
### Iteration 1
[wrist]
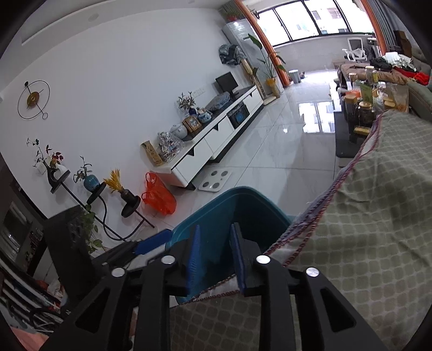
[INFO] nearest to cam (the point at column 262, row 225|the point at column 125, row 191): point at column 262, row 225
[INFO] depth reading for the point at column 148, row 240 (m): 0.21
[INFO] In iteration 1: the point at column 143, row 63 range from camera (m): 1.39
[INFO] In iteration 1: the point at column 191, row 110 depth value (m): 1.83

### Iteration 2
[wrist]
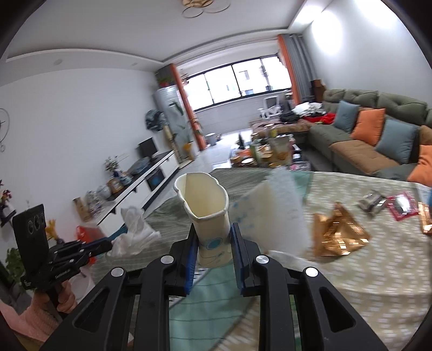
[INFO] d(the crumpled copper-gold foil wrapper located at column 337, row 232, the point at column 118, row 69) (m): 3.52
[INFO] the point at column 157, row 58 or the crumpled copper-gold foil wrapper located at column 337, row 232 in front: crumpled copper-gold foil wrapper located at column 337, row 232

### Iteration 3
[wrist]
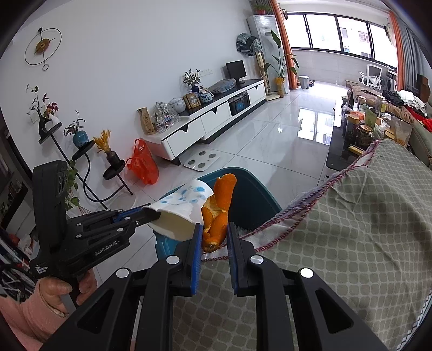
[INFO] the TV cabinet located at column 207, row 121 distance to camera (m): 1.67

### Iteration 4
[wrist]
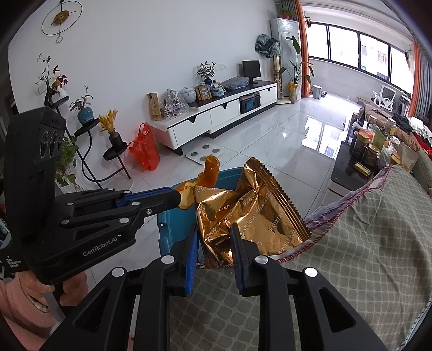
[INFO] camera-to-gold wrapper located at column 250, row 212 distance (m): 0.13
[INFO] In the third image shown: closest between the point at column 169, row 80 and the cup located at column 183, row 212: cup located at column 183, row 212
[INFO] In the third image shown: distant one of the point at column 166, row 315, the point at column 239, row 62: point at column 239, row 62

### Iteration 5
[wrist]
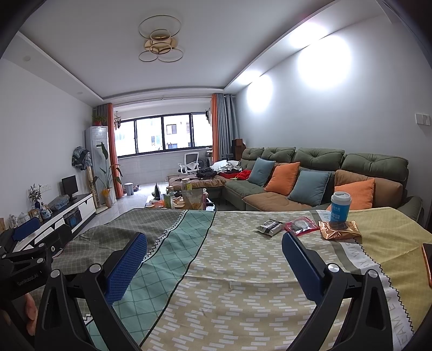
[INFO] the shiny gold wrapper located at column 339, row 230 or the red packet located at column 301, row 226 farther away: red packet
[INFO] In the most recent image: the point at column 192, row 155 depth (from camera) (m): 4.39
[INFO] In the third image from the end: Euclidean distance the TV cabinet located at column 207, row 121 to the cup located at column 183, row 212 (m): 1.66
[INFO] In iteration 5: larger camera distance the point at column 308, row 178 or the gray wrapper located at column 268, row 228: point at column 308, row 178
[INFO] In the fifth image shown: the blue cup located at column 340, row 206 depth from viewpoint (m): 0.32
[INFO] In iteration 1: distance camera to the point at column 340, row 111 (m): 0.76
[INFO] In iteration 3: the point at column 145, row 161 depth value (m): 1.44
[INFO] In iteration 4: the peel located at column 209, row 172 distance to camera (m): 0.17
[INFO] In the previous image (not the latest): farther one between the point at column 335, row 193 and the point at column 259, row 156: point at column 259, row 156
